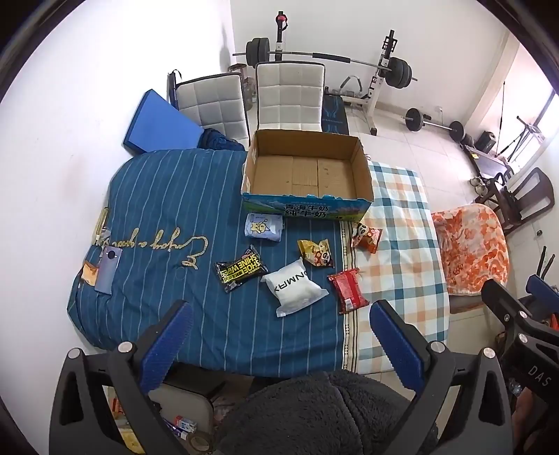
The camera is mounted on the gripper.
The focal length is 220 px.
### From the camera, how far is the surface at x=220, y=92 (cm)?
93.0 centimetres

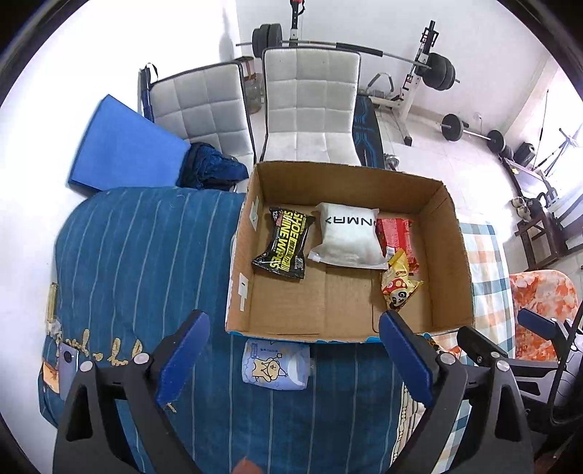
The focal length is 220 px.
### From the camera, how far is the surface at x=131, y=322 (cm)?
32.9 centimetres

